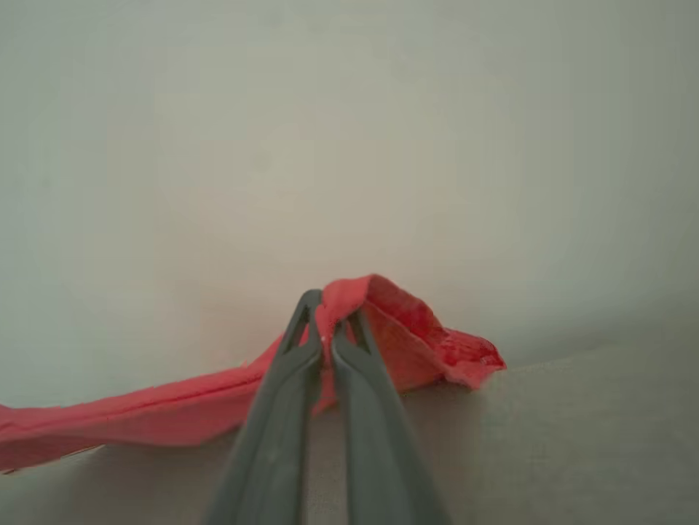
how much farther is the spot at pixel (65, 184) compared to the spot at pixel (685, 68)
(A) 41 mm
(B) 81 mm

(B)

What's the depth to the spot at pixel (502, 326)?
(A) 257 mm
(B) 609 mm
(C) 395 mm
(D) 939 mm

(C)

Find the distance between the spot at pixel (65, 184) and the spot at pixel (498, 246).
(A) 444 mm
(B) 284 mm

(A)

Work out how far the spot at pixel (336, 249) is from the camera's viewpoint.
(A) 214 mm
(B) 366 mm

(B)

